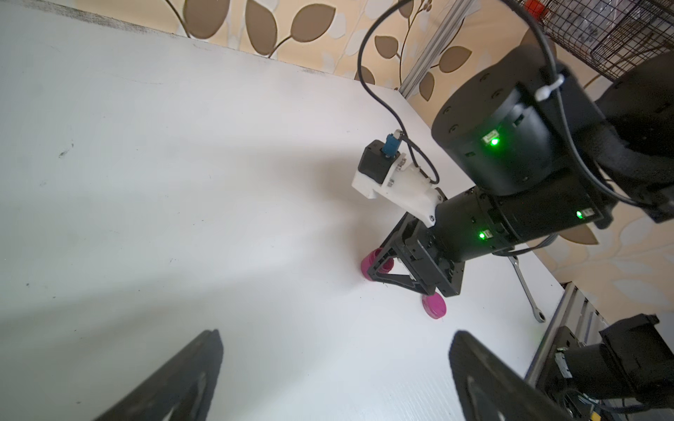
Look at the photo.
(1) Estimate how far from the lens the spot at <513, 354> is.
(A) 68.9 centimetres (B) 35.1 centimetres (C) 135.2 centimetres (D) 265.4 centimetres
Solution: B
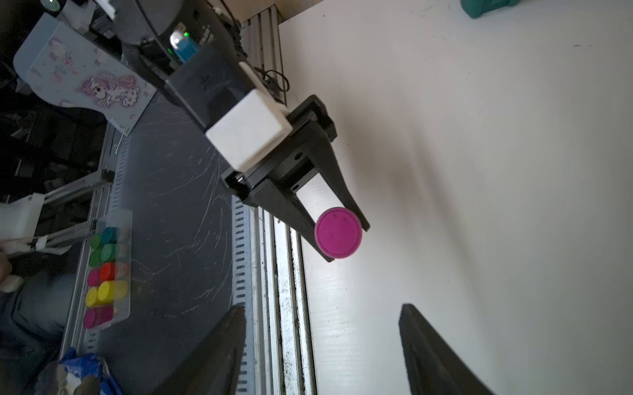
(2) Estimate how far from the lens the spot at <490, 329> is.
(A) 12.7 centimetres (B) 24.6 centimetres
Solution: B
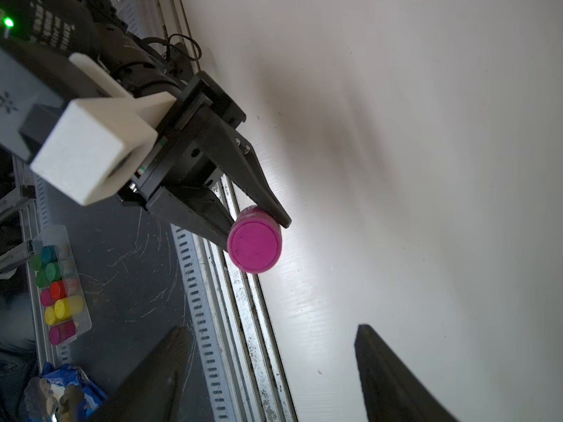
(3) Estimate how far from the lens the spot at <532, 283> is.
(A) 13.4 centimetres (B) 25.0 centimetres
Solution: B
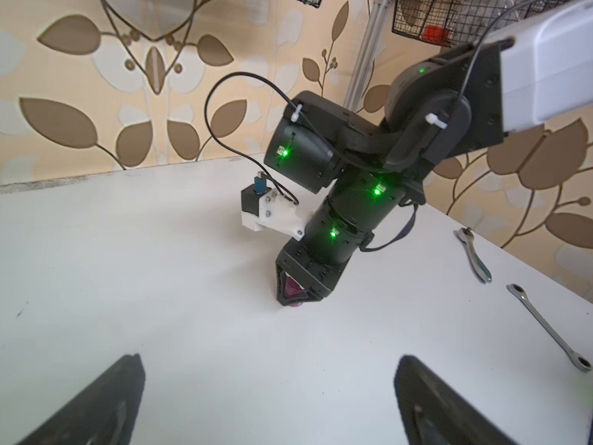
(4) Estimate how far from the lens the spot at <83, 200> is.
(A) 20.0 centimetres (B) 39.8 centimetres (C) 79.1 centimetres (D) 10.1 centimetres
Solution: B
